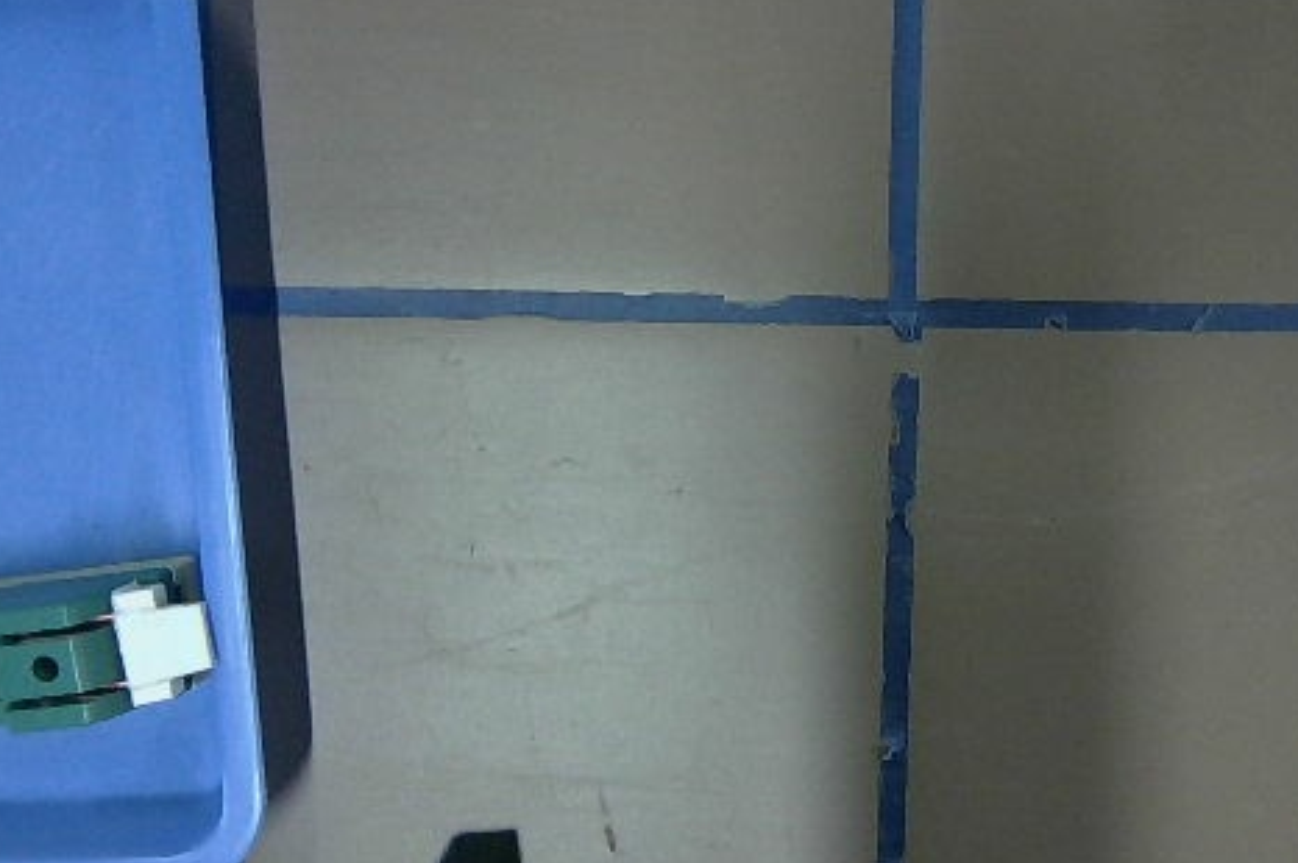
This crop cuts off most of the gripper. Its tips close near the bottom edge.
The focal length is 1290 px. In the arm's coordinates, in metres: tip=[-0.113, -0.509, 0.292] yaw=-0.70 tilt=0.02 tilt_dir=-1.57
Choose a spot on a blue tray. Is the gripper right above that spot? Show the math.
Blue tray: pixel (68, 354)
Spot straight below the gripper: (836, 451)
Error right in the picture ~ -0.268 m
Error up in the picture ~ 0.037 m
Picture right, in the arm's axes = (cos(yaw), sin(yaw)) = (cos(-0.70), sin(-0.70)) = (0.765, -0.644)
Picture up, in the arm's axes = (-sin(yaw), cos(yaw)) = (0.644, 0.765)
Move = error right * picture right + error up * picture up = -0.268 * (0.765, -0.644) + 0.037 * (0.644, 0.765) = (-0.181, 0.201) m
New position = tip + move = (-0.113, -0.509) + (-0.181, 0.201) = (-0.294, -0.308) m
Length of the move = sqrt((-0.181)**2 + 0.201**2) = 0.270 m
Lined up (within 0.02 m)? 0.270 >= 0.02, so no
